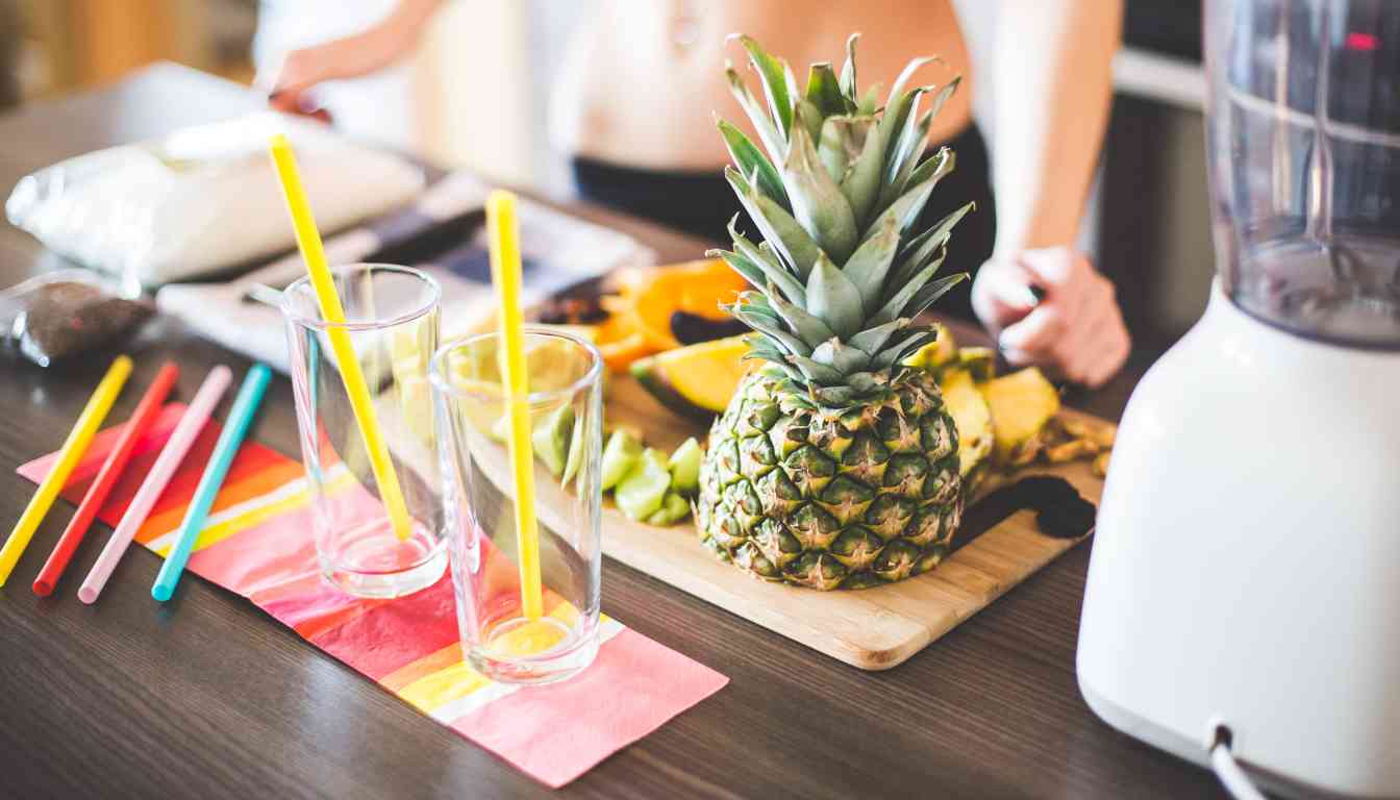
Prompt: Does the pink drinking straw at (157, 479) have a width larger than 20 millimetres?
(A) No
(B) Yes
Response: A

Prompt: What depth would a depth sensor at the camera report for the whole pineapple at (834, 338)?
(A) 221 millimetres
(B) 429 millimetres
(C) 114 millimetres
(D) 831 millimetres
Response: D

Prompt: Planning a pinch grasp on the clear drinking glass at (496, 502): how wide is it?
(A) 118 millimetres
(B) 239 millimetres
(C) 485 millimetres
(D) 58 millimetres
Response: D

